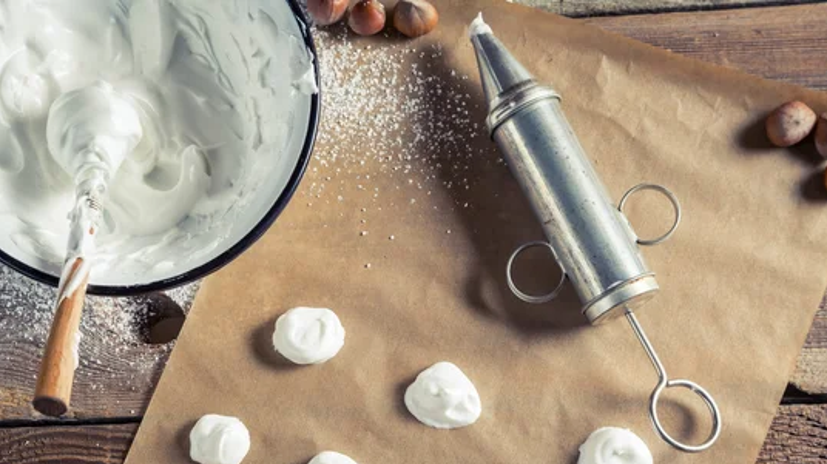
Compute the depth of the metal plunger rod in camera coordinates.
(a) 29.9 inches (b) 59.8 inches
(a) 29.9 inches
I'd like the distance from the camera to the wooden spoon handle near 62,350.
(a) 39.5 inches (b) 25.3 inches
(b) 25.3 inches
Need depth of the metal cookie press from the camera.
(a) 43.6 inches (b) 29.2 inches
(b) 29.2 inches
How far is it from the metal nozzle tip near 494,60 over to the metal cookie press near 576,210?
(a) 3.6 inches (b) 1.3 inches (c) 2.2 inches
(a) 3.6 inches
